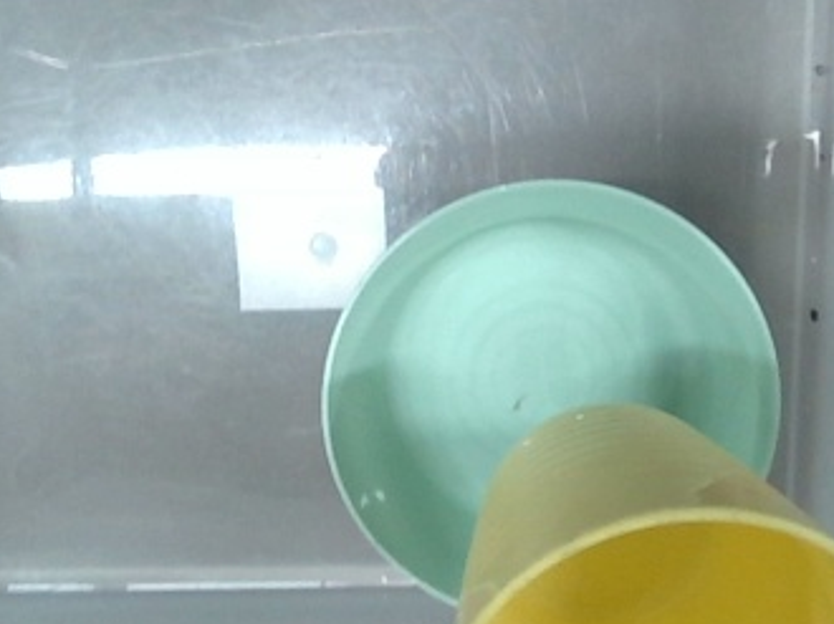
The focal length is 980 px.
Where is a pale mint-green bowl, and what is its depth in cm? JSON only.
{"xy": [539, 299], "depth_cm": 29.7}
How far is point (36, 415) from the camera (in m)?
0.30
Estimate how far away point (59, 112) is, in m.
0.29
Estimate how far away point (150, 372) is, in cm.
30.2
